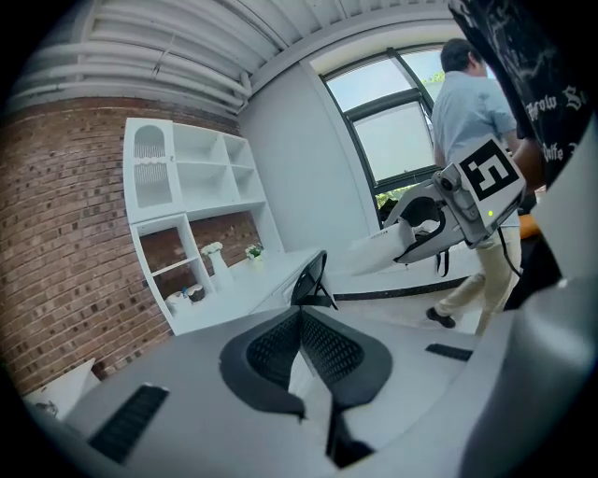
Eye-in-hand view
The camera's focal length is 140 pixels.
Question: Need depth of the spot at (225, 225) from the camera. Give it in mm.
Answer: 1186 mm.

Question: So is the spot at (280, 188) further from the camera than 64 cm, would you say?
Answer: Yes.

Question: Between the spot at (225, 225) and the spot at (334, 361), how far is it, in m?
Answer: 1.329 m.

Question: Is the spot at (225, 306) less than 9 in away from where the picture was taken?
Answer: No.

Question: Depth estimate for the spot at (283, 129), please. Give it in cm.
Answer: 126.7 cm.

